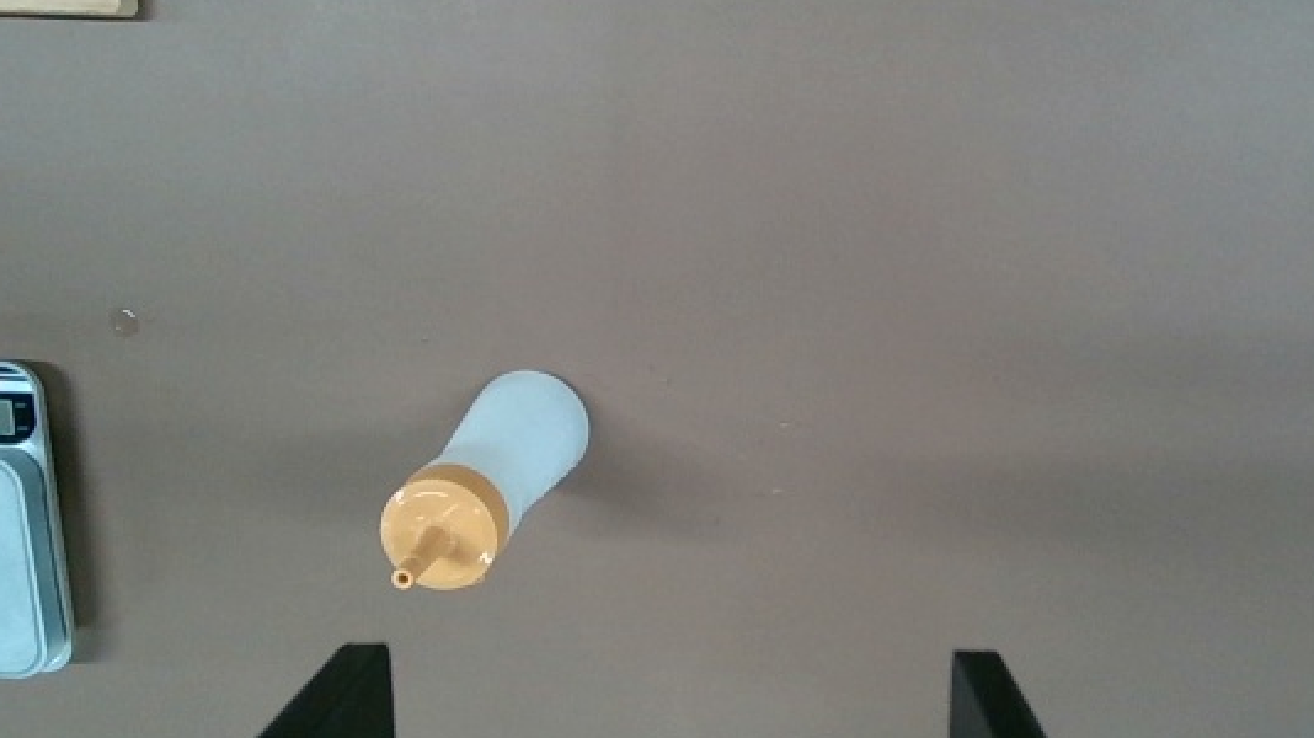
Q1. Planning a pinch grasp on the bottle: how wide is it? (in centimeters) Use a full sentence.
A1. From the image, the width of the bottle is estimated at 4.8 centimetres.

Q2. Determine whether the kitchen scale or the bottle is closer to the camera. Use a full sentence.
A2. In the depth comparison of the kitchen scale and the bottle, the closer one is the bottle.

